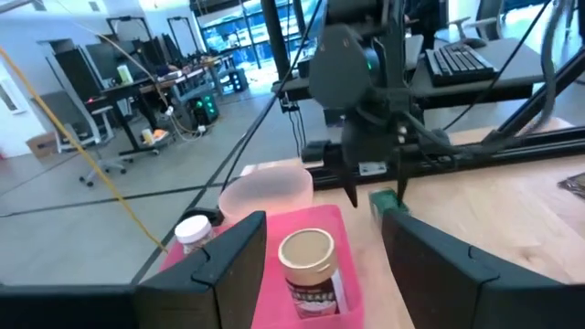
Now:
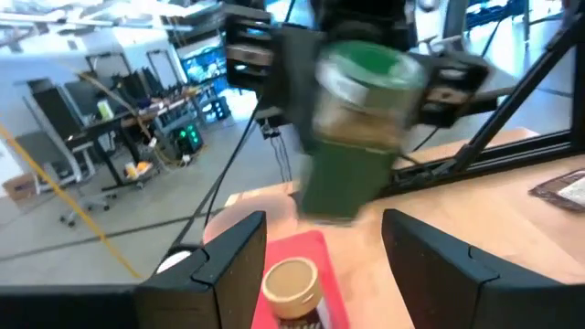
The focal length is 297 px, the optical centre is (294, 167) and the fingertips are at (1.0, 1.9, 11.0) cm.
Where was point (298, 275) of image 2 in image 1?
[315, 245]
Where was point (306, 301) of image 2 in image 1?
[322, 270]
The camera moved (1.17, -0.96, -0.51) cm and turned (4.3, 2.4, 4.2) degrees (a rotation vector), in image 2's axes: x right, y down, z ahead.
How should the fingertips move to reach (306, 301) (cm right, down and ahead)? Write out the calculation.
Same point in image 1: (322, 270)
Lens distortion: small
With the camera's turn undone = (322, 270) rotated by (-4.3, -2.4, -4.2) degrees = (319, 293)
Disparity in x = 319 - 306 = 13 px
Pixels from centre = 319 - 294 = 25 px
Depth = (focal length * move right - pixels from centre * move ahead) / disparity = (297 * 1.17 - 25 * (-0.51)) / 13 = (347.49 - (-12.75)) / 13 = 360.24 / 13 = 27.7 cm
Right of the camera = (x - centre x) * depth / focal length = (306 - 294) * 27.7 / 297 = 1.1 cm
Down from the camera = (y - centre y) * depth / focal length = (301 - 167) * 27.7 / 297 = 12.5 cm
From the fingertips = (right, down, depth) - fingertips = (1.1, 12.5, 27.7) - (1.0, 1.9, 11.0) = (0.1, 10.6, 16.7) cm
Would closing now pinch that exact spot? no
